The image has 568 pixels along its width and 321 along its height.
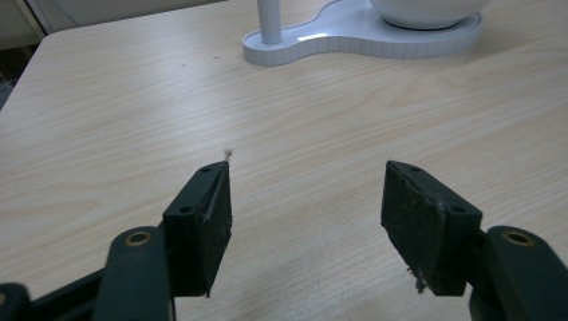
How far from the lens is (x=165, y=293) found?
0.050 meters

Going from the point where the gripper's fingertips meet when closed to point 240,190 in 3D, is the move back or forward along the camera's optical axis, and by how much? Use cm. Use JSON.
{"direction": "forward", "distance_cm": 4.8}

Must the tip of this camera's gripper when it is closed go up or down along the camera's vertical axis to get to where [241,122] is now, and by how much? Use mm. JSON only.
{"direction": "up", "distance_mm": 35}

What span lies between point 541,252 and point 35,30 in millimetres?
1579

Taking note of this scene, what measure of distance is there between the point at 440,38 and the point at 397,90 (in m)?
0.084

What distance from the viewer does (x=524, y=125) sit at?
0.192 metres

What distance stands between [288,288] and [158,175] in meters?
0.102

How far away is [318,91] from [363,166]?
3.47 inches

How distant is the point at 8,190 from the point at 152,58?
181 mm

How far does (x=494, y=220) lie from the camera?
0.460 feet

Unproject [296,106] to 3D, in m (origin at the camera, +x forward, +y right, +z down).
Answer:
(0.220, 0.009, -0.041)

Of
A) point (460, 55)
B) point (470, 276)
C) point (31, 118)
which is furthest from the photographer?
point (460, 55)

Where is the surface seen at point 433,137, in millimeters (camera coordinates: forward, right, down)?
(187, 96, -15)

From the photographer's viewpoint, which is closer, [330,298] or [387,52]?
[330,298]

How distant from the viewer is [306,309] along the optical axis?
11.5 cm

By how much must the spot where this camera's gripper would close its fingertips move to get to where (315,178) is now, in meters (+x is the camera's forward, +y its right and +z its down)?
(0.052, 0.008, 0.003)

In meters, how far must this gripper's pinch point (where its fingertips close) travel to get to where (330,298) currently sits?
0.050

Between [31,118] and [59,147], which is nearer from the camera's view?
[59,147]

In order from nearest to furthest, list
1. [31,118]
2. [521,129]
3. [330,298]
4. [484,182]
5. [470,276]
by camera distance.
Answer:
1. [470,276]
2. [330,298]
3. [484,182]
4. [521,129]
5. [31,118]

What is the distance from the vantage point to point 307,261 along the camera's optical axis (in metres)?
0.129

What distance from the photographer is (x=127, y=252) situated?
0.061 meters

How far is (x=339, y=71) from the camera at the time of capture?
0.841 ft

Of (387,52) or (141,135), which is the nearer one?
(141,135)

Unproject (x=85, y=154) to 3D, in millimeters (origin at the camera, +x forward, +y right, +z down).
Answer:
(191, -131, -4)

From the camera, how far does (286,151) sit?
0.599 feet

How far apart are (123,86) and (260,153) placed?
0.527ft

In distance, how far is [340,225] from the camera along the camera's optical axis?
14.2 centimetres
